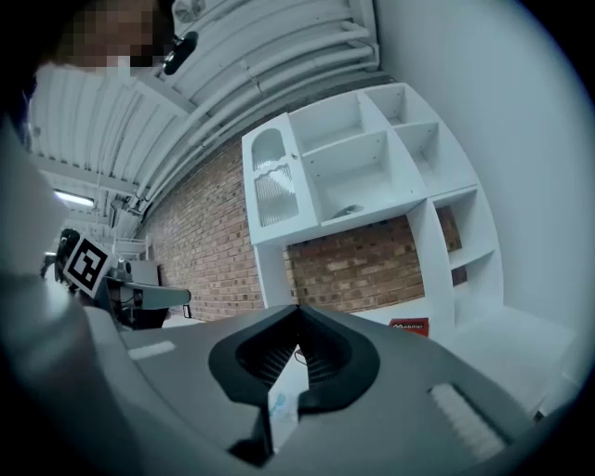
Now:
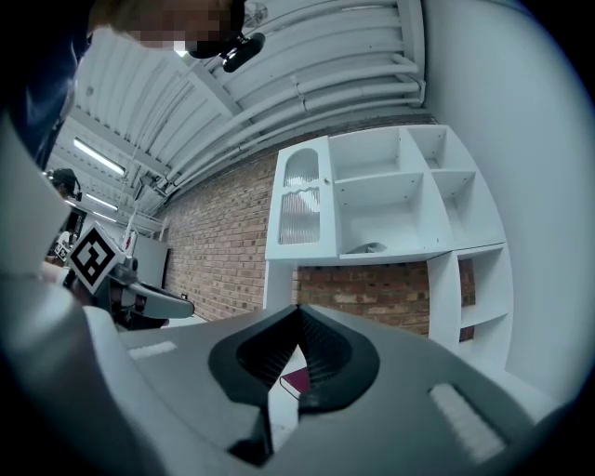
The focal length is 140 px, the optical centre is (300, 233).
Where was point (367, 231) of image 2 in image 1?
[344, 197]
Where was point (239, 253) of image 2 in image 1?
[227, 248]
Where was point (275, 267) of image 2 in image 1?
[264, 250]
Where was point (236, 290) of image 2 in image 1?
[234, 285]
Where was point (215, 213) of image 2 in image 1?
[193, 216]
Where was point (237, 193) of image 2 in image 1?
[210, 191]
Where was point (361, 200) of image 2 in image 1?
[332, 168]
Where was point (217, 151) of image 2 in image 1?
[180, 153]
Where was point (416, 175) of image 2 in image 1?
[379, 134]
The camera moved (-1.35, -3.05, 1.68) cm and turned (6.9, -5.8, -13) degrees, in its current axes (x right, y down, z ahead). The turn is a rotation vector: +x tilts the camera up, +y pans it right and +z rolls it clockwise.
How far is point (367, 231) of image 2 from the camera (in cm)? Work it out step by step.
Match in image 1: (344, 197)
Lens distortion: small
Without the rotation = (344, 197) rotated by (-6.9, 5.8, 13) degrees = (364, 226)
Disparity in y = 226 - 231 = -5 px, too small to triangulate
Depth ≈ 68.6 cm
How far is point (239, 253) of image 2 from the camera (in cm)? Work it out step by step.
Match in image 1: (227, 248)
Lens distortion: small
Without the rotation = (227, 248) rotated by (-6.9, 5.8, 13) degrees = (240, 249)
Disparity in y = 249 - 253 = -4 px, too small to triangulate
Depth ≈ 107.5 cm
